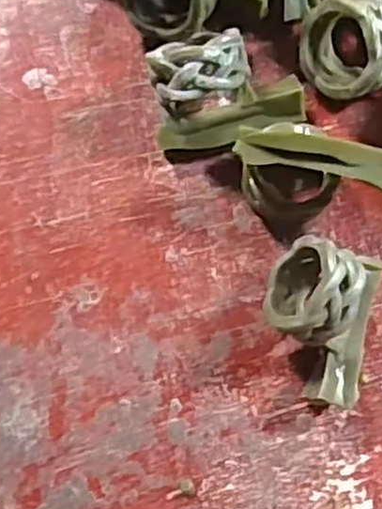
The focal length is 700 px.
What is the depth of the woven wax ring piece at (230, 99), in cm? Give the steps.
Opposite edges: (158, 134), (305, 98)
True span ≈ 3.7 cm
Span in the image = √((305 − 158)² + (134 − 98)²) = 151 px
Distance from the camera = focal length × true span / span in the image = 700 × 3.7 / 151 = 17.2 cm
